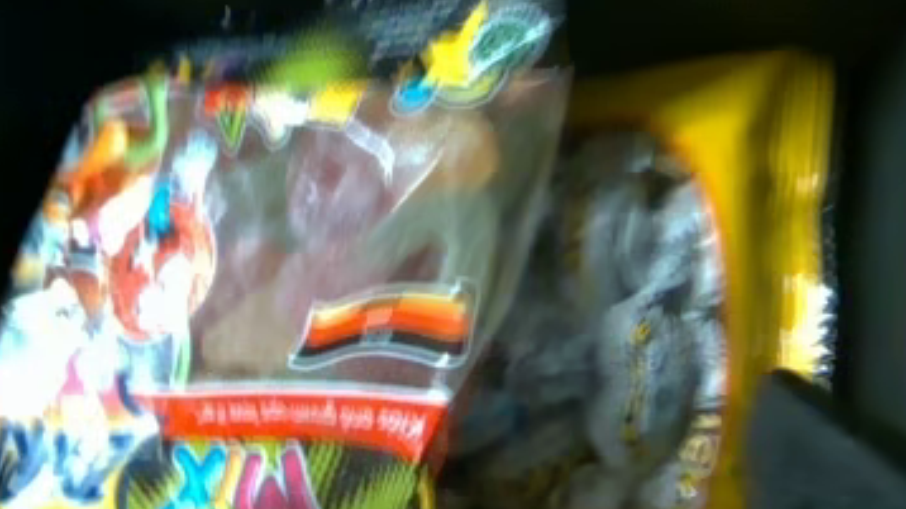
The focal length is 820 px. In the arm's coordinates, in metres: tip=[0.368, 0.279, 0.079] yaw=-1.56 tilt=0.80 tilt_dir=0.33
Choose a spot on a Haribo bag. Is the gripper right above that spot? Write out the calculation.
Haribo bag: pixel (284, 226)
Going straight down, the gripper lands at: (421, 433)
Offset right in the image ≈ -0.023 m
Offset up in the image ≈ 0.033 m
Image right, in the arm's axes = (cos(yaw), sin(yaw)) = (cos(-1.56), sin(-1.56)) = (0.011, -1.000)
Image up, in the arm's axes = (-sin(yaw), cos(yaw)) = (1.000, 0.011)
Move = offset right * image right + offset up * image up = -0.023 * (0.011, -1.000) + 0.033 * (1.000, 0.011) = (0.033, 0.023) m
New position = tip + move = (0.368, 0.279) + (0.033, 0.023) = (0.401, 0.302) m
Distance to move = sqrt(0.033^2 + 0.023^2) = 0.040 m
Lined up (within 0.02 m)? 0.040 >= 0.02, so no
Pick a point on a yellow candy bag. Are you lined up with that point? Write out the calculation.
Yellow candy bag: pixel (611, 472)
Going straight down, the gripper lands at: (421, 433)
Offset right in the image ≈ 0.026 m
Offset up in the image ≈ -0.006 m
Image right, in the arm's axes = (cos(yaw), sin(yaw)) = (cos(-1.56), sin(-1.56)) = (0.011, -1.000)
Image up, in the arm's axes = (-sin(yaw), cos(yaw)) = (1.000, 0.011)
Move = offset right * image right + offset up * image up = 0.026 * (0.011, -1.000) + (-0.006) * (1.000, 0.011) = (-0.006, -0.026) m
New position = tip + move = (0.368, 0.279) + (-0.006, -0.026) = (0.362, 0.253) m
Distance to move = sqrt((-0.006)^2 + (-0.026)^2) = 0.027 m
Lined up (within 0.02 m)? 0.027 >= 0.02, so no
